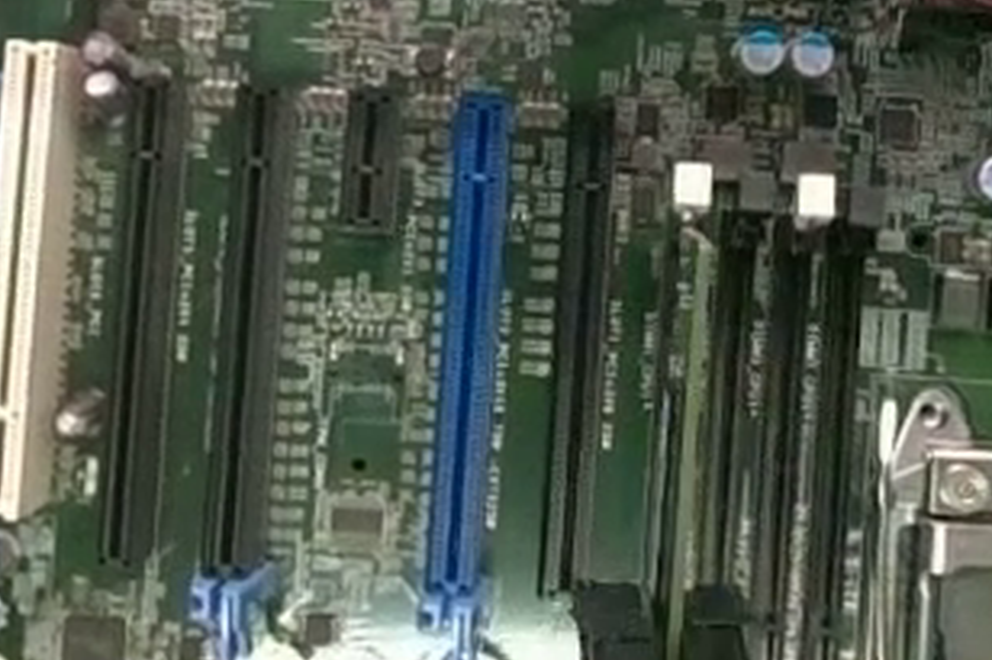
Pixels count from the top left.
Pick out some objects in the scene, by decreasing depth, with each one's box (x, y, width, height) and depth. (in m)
1. black expansion slot: [538, 103, 77, 493], 0.236 m
2. black RAM slot: [338, 90, 65, 142], 0.236 m
3. black expansion slot: [203, 84, 97, 486], 0.234 m
4. blue capacitor: [734, 26, 55, 51], 0.232 m
5. blue capacitor: [789, 29, 48, 51], 0.231 m
6. black RAM slot: [100, 80, 87, 487], 0.231 m
7. black RAM slot: [696, 216, 67, 370], 0.225 m

